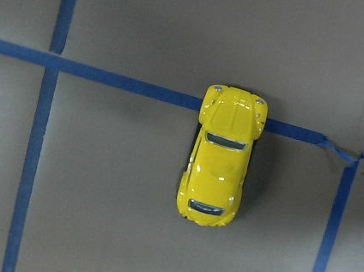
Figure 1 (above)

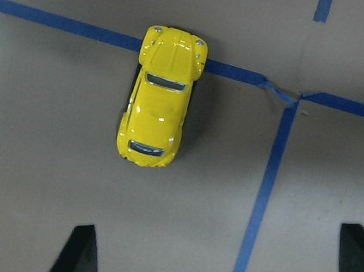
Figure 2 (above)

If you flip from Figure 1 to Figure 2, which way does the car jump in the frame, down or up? up
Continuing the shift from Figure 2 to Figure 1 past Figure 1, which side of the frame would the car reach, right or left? right
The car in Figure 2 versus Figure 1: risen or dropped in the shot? risen
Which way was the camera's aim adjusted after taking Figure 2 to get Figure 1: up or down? up
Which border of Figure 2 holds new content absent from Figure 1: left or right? right
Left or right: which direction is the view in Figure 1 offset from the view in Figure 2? left
